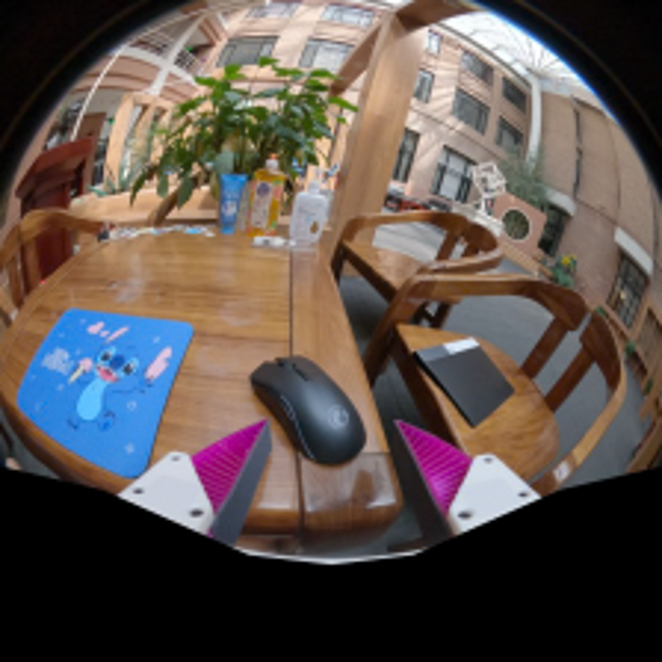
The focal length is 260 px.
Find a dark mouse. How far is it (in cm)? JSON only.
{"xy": [320, 421], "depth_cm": 19.6}
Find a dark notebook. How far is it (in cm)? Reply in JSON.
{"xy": [465, 373], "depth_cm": 59.5}
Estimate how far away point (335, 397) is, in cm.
21.1
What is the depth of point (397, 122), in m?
1.250
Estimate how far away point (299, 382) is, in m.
0.214
